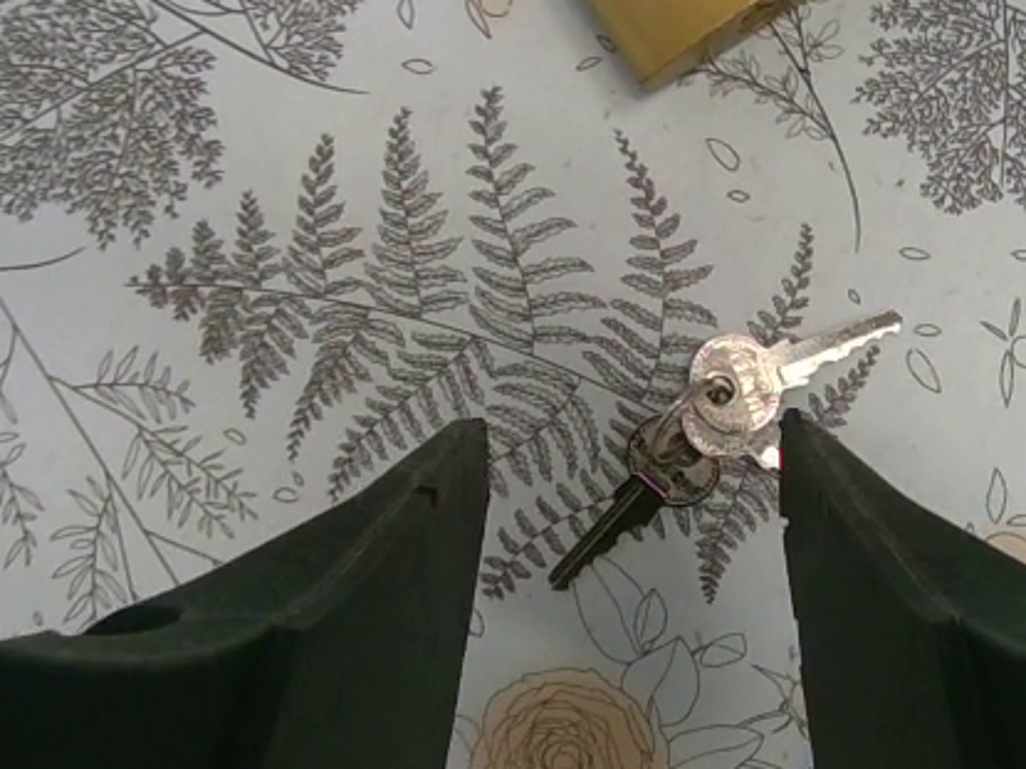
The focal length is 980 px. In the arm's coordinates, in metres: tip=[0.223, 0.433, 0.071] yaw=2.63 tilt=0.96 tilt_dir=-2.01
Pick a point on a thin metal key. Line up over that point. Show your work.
Thin metal key: pixel (671, 475)
Where the gripper would land: (660, 435)
Offset right in the picture: about 0.002 m
Offset up in the picture: about -0.008 m
Picture right, in the arm's axes = (cos(yaw), sin(yaw)) = (cos(2.63), sin(2.63)) = (-0.872, 0.490)
Picture up, in the arm's axes = (-sin(yaw), cos(yaw)) = (-0.490, -0.872)
Move = offset right * picture right + offset up * picture up = 0.002 * (-0.872, 0.490) + (-0.008) * (-0.490, -0.872) = (0.002, 0.008) m
Target = tip + move = (0.223, 0.433) + (0.002, 0.008) = (0.225, 0.441) m
Length of the move = sqrt(0.002^2 + 0.008^2) = 0.008 m
Lined up before moving (within 0.02 m)? 0.008 < 0.02, so yes
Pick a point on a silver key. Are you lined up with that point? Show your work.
Silver key: pixel (742, 377)
Where the gripper would land: (660, 435)
Offset right in the picture: about 0.017 m
Offset up in the picture: about 0.012 m
Picture right, in the arm's axes = (cos(yaw), sin(yaw)) = (cos(2.63), sin(2.63)) = (-0.872, 0.490)
Picture up, in the arm's axes = (-sin(yaw), cos(yaw)) = (-0.490, -0.872)
Move = offset right * picture right + offset up * picture up = 0.017 * (-0.872, 0.490) + 0.012 * (-0.490, -0.872) = (-0.021, -0.002) m
Target = tip + move = (0.223, 0.433) + (-0.021, -0.002) = (0.202, 0.431) m
Length of the move = sqrt((-0.021)^2 + (-0.002)^2) = 0.021 m
Lined up (within 0.02 m)? 0.021 >= 0.02, so no
